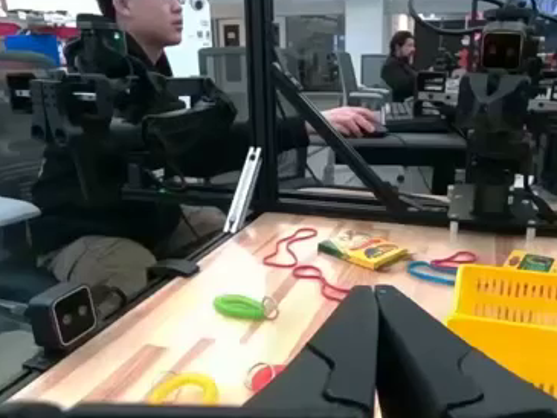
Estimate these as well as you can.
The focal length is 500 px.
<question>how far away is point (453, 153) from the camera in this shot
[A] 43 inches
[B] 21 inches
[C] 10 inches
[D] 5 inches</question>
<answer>A</answer>
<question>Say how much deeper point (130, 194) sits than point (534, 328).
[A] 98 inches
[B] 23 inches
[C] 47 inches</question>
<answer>B</answer>
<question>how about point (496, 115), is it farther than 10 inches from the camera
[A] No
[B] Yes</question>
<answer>B</answer>
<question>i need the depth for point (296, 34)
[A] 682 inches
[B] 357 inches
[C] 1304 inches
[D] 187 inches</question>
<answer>D</answer>
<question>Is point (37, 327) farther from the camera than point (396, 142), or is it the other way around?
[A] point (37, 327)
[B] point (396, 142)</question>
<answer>B</answer>
